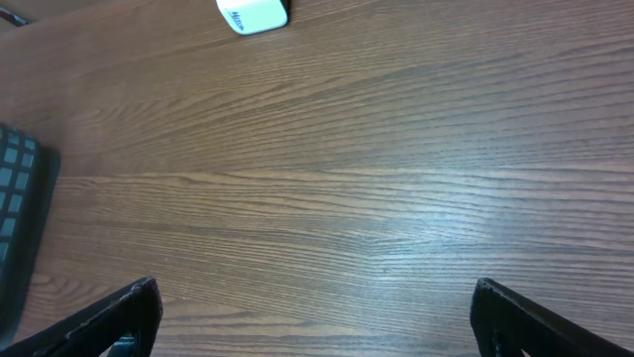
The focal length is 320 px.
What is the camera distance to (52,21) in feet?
2.354

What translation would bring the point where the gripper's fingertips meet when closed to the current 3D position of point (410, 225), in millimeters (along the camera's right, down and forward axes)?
(97, 14, 226)

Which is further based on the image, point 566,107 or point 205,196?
point 205,196

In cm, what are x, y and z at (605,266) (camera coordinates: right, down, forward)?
(23.6, 7.2, 25.7)

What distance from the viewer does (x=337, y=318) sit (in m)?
0.324

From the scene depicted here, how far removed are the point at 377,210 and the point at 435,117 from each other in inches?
4.58

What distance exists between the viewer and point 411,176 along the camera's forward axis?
334 mm

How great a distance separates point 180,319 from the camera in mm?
392

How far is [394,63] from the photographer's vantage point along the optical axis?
14.72 inches

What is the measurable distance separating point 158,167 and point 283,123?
20.9 centimetres

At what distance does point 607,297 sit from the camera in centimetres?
25.2

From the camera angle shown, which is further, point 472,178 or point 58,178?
point 58,178

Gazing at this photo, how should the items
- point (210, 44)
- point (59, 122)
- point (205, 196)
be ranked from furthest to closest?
point (59, 122), point (210, 44), point (205, 196)

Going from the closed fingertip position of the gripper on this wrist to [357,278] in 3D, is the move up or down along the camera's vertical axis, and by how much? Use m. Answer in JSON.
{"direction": "down", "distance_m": 0.068}

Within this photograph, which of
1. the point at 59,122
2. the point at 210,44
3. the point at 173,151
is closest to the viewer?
the point at 173,151

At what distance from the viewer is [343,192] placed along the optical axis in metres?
0.357

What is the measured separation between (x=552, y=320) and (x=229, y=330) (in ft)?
1.190

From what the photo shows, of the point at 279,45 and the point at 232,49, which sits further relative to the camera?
the point at 232,49

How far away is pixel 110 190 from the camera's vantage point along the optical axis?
1.634ft

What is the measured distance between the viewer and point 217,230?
406 millimetres

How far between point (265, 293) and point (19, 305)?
437mm

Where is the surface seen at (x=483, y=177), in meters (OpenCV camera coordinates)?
(0.163, 0.000, 0.308)

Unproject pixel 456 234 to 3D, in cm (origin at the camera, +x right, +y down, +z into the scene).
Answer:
(13.5, 5.5, 30.4)

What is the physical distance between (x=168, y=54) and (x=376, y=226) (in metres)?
0.447

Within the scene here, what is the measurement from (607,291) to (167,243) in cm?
46.4

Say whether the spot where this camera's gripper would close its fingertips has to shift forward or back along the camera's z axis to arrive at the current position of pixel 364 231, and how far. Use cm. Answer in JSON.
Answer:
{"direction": "forward", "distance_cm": 24.2}

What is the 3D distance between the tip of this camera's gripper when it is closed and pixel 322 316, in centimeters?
26.0
